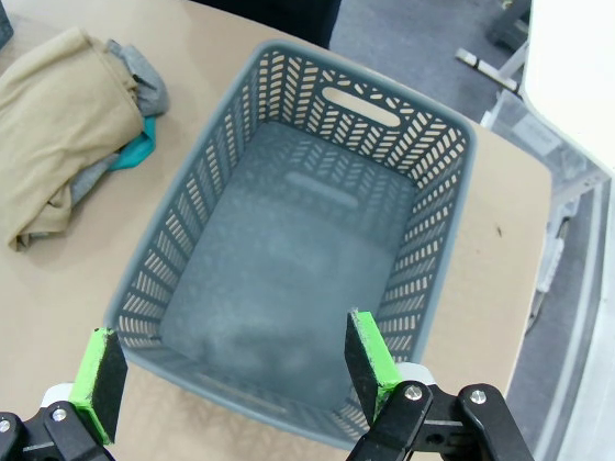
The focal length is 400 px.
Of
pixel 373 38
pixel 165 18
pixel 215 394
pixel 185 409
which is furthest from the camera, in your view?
pixel 373 38

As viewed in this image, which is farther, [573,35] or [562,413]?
[562,413]

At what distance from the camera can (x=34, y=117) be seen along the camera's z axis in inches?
13.13

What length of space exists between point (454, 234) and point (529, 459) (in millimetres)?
246

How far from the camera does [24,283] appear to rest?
1.168 feet

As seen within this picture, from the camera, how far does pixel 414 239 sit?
37.8cm

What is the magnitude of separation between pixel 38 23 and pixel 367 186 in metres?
0.55

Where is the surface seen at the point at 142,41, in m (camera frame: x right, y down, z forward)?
(-0.224, -0.255, 0.465)

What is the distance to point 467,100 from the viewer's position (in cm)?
162.3

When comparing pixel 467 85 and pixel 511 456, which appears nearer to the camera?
pixel 511 456

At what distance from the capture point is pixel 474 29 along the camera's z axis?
180.1 centimetres

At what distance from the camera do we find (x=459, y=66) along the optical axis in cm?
168.4

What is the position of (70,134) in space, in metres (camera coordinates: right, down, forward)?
(-0.237, -0.096, 0.342)

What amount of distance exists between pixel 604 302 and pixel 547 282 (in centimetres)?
33.3

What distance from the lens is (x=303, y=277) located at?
15.64 inches

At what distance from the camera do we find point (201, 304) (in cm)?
37.5

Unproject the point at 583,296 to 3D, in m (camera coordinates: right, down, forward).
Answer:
(1.165, 0.282, 1.386)

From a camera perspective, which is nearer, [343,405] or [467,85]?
[343,405]

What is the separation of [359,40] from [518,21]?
90.3cm

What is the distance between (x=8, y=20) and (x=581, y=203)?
2.07 m

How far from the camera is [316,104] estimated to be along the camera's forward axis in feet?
1.31

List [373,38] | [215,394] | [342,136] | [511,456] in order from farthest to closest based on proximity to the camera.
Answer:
[373,38] → [342,136] → [215,394] → [511,456]

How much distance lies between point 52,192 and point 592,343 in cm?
176.8
